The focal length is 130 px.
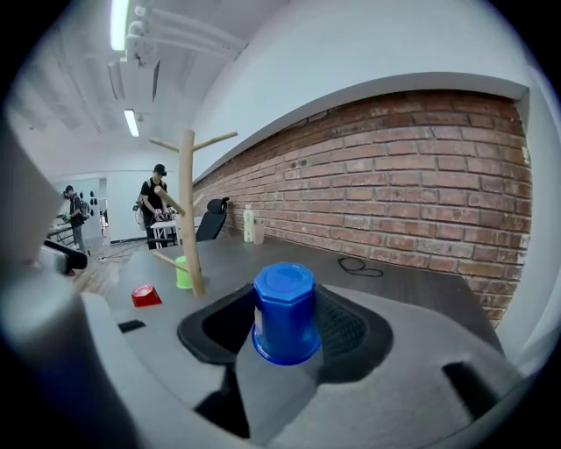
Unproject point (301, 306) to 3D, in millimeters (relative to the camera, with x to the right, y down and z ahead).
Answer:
(15, 63, 86)

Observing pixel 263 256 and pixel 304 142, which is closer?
pixel 263 256

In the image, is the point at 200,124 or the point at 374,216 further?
the point at 200,124

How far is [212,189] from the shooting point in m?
1.764

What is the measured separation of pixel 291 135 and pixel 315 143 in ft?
0.612

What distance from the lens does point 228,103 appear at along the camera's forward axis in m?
1.014

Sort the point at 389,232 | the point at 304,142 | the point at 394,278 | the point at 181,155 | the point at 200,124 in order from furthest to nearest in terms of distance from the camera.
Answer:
the point at 200,124, the point at 304,142, the point at 389,232, the point at 394,278, the point at 181,155

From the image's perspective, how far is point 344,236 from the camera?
559 mm

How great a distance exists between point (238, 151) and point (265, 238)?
762 millimetres

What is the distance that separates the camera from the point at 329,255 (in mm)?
558

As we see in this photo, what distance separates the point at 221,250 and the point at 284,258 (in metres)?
0.329

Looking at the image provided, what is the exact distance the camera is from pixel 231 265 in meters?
0.473

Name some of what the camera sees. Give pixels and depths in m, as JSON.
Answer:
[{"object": "blue cup", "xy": [284, 311], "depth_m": 0.082}]

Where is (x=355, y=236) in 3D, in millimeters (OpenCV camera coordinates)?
(318, 69, 522)

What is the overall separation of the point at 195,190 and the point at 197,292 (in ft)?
10.272

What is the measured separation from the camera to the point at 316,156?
0.616m

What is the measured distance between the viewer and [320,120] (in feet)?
1.871

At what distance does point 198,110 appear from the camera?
2.105 metres
